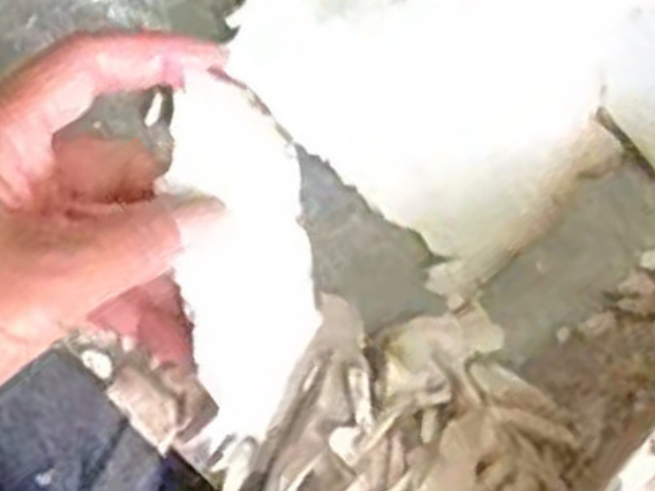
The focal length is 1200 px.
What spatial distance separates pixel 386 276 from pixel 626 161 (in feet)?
0.305

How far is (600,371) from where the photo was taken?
39.4cm

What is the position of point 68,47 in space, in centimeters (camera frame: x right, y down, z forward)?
(-7.1, -5.5, 32.7)

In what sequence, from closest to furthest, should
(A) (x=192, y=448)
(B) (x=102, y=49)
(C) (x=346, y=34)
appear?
(B) (x=102, y=49) → (A) (x=192, y=448) → (C) (x=346, y=34)

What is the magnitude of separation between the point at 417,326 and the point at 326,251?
1.52 inches

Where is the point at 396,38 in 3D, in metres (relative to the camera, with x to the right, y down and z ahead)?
(0.024, -0.072, 0.417)

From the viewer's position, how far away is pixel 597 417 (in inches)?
15.27

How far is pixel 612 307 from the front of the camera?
15.78 inches

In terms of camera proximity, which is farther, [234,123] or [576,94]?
[576,94]

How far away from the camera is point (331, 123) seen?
16.22 inches

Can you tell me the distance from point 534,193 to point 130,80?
144 millimetres

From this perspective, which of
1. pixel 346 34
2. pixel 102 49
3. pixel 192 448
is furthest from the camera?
pixel 346 34

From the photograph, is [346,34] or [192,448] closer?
[192,448]

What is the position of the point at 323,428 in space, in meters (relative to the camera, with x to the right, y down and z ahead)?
(-0.001, 0.057, 0.373)

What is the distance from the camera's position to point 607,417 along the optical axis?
1.273 ft

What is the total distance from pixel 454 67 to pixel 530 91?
0.027 meters

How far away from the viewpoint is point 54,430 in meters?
0.436

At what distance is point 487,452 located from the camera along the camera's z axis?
371mm

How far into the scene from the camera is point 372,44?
16.41 inches

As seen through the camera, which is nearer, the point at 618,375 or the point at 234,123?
the point at 234,123

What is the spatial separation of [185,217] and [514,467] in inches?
5.07

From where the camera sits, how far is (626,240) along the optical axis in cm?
40.9

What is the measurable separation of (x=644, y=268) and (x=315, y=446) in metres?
0.127
